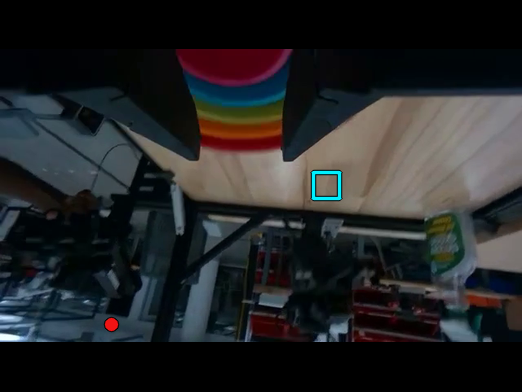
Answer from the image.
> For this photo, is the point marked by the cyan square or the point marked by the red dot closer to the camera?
The point marked by the cyan square.
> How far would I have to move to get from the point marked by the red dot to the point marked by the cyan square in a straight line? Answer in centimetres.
502.1 cm.
